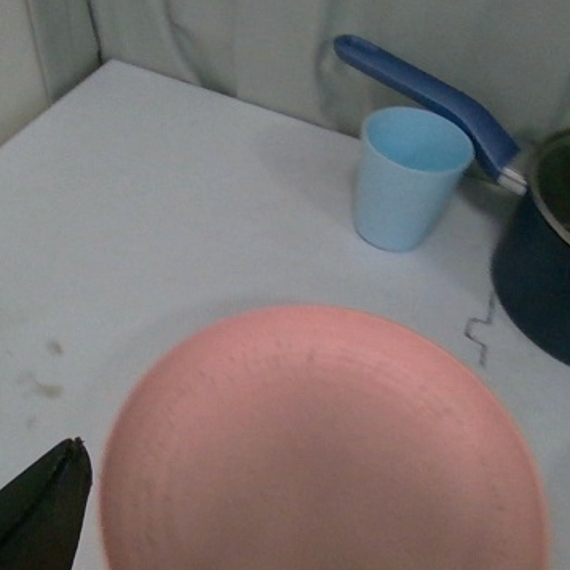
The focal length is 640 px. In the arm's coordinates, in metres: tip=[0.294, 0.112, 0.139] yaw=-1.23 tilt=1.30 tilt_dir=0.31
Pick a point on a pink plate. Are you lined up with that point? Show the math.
Pink plate: at (326, 513)
Spot straight below the gripper: below the picture
Gap right in the picture ≈ 0.051 m
Gap up in the picture ≈ 0.105 m
Picture right, in the arm's axes = (cos(yaw), sin(yaw)) = (cos(-1.23), sin(-1.23)) = (0.334, -0.942)
Picture up, in the arm's axes = (-sin(yaw), cos(yaw)) = (0.942, 0.334)
Move = gap right × picture right + gap up × picture up = 0.051 × (0.334, -0.942) + 0.105 × (0.942, 0.334) = (0.116, -0.013) m
Target = tip + move = (0.294, 0.112) + (0.116, -0.013) = (0.410, 0.099) m
Length of the move = √(0.116² + (-0.013)²) = 0.117 m
Lined up (within 0.02 m)? 0.117 ≥ 0.02, so no
